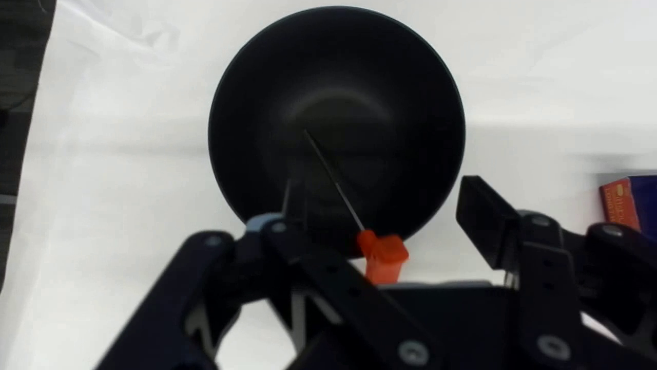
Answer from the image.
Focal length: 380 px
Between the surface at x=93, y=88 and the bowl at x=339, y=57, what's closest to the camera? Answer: The bowl at x=339, y=57
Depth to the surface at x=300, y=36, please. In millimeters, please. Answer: 301 millimeters
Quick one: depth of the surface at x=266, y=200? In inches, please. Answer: 11.5 inches
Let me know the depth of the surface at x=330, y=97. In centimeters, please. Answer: 33.2 centimeters
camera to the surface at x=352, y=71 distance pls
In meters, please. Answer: 0.323 meters
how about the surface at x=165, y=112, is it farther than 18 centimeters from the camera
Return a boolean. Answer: True
